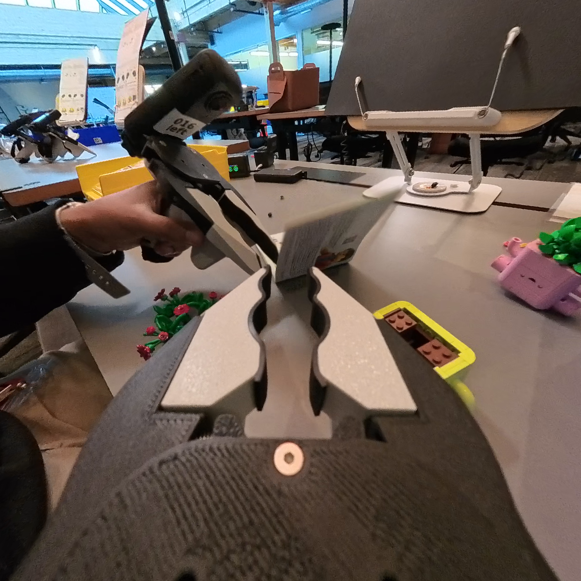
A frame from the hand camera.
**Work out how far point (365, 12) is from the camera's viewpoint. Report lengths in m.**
0.445

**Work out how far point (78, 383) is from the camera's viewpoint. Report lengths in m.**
0.286

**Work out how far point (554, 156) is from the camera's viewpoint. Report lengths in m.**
2.874

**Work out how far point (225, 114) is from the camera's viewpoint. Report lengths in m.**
2.240

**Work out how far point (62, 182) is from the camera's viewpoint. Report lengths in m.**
0.628

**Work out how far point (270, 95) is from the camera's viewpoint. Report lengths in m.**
2.160

